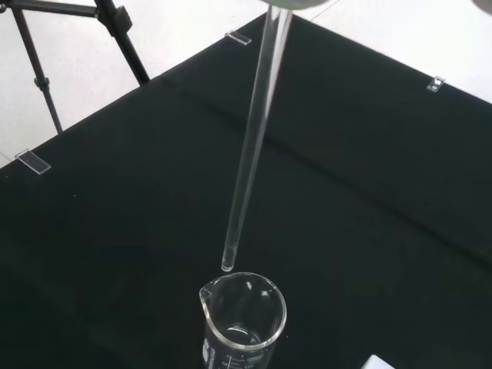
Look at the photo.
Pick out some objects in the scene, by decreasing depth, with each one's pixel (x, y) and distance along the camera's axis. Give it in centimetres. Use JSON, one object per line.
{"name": "black tripod", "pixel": [118, 21], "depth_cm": 73.1}
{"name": "clear glass beaker", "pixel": [245, 314], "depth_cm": 44.4}

